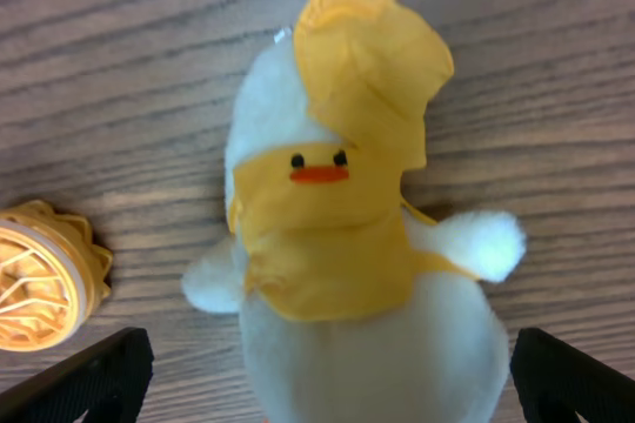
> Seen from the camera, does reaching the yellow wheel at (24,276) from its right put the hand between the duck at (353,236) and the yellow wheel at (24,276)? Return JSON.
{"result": "yes"}
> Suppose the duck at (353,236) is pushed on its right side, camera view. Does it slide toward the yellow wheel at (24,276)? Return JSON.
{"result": "yes"}
